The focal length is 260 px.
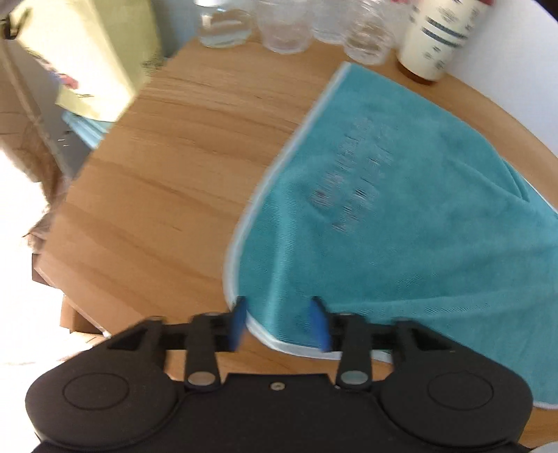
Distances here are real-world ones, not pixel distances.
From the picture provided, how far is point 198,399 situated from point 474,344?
20.9cm

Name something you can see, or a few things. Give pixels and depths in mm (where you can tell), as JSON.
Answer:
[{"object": "teal towel", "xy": [400, 216], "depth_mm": 184}, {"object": "yellow-green bag", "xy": [87, 59]}, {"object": "cream bottle", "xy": [435, 38], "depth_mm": 186}, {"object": "worktop", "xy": [167, 167], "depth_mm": 193}]

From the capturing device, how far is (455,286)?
16.8 centimetres

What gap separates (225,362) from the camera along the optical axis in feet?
0.514

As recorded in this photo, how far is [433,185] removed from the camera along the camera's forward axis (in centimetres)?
19.2

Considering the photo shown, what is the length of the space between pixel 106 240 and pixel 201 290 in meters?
0.092

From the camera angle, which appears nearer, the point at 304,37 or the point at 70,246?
the point at 70,246

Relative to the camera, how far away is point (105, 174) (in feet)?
0.632

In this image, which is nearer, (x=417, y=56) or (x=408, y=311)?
(x=408, y=311)

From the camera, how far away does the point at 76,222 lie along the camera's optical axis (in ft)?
0.593

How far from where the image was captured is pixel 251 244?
0.567 feet

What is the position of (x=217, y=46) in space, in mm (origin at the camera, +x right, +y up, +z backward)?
(-71, 217, -234)

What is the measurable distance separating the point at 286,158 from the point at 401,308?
5.46 inches

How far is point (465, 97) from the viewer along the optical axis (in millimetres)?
232

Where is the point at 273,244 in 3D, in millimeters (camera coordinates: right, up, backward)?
(-4, -5, -173)

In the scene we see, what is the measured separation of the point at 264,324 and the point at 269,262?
40 millimetres

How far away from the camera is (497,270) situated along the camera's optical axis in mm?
169
